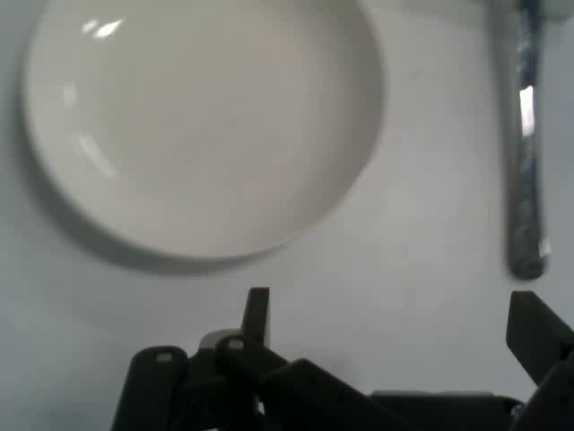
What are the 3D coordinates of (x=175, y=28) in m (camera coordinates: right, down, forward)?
(-0.059, -0.097, 0.285)

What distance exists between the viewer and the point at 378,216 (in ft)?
0.946

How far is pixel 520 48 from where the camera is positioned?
0.324m

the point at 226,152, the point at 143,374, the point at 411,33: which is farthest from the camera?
the point at 411,33

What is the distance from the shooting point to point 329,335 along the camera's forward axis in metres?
0.271

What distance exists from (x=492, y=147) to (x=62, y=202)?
23.0 centimetres

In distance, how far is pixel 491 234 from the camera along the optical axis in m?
0.297

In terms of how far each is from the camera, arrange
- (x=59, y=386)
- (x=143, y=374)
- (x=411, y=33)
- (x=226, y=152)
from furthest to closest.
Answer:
1. (x=411, y=33)
2. (x=226, y=152)
3. (x=59, y=386)
4. (x=143, y=374)

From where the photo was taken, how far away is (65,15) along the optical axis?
25.7cm

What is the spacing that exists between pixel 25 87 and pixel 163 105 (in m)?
0.063

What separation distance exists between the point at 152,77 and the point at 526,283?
0.225m

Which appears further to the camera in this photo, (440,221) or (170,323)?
(440,221)

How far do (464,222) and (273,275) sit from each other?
0.108m

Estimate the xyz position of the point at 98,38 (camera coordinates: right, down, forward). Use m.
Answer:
(-0.093, -0.087, 0.270)

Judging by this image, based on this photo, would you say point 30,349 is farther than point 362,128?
No

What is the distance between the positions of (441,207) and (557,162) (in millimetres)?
79

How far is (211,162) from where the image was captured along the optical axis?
0.901 feet

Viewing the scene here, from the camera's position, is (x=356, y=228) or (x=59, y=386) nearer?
(x=59, y=386)

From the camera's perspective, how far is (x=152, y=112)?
274mm

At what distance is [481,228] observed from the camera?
0.974 feet

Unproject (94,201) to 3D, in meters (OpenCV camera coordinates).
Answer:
(-0.088, -0.006, 0.249)

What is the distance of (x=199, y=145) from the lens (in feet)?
0.904

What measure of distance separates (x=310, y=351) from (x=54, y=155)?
0.498ft
